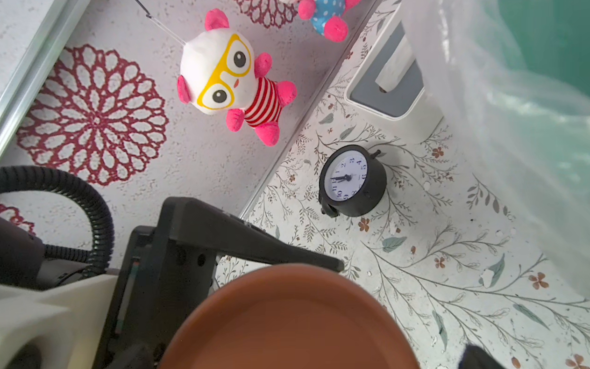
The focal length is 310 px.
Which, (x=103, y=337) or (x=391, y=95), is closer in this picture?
(x=103, y=337)

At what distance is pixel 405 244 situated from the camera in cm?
37.0

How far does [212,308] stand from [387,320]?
47 mm

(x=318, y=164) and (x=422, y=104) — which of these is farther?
(x=318, y=164)

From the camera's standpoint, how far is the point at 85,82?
0.489 metres

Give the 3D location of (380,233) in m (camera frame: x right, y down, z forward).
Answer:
(0.111, 0.058, 0.398)

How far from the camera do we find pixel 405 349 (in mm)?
84

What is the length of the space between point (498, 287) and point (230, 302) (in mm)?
302

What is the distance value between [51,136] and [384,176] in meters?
0.503

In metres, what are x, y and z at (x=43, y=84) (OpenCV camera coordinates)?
(-0.341, -0.126, 0.439)

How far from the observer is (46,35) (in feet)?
1.384

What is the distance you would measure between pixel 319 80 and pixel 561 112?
0.637 metres

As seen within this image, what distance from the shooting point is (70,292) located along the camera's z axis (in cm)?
12.0

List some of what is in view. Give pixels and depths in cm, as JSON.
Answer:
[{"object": "small black clock", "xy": [352, 182], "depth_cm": 41.6}]

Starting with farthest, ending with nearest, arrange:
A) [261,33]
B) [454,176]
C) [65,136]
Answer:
[261,33] > [65,136] > [454,176]

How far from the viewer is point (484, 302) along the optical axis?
0.962 ft

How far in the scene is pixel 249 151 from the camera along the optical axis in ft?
2.182

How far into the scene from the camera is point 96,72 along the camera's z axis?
490 mm
